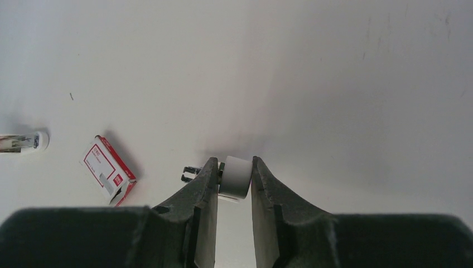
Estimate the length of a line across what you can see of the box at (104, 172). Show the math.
True size: about 3.8 cm
Opposite edges: (94, 181), (121, 159)
Apparent size = sqrt((121 - 94)^2 + (181 - 159)^2) = 35 px
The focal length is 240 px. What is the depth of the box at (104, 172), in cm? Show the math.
Depth = focal length * true size / apparent size = 240 * 3.8 / 35 = 26.1 cm
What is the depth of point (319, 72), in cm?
21.5
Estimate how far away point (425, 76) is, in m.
0.19
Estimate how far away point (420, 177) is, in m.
0.18
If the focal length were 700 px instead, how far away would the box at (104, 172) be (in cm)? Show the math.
Depth = focal length * true size / apparent size = 700 * 3.8 / 35 = 76.0 cm
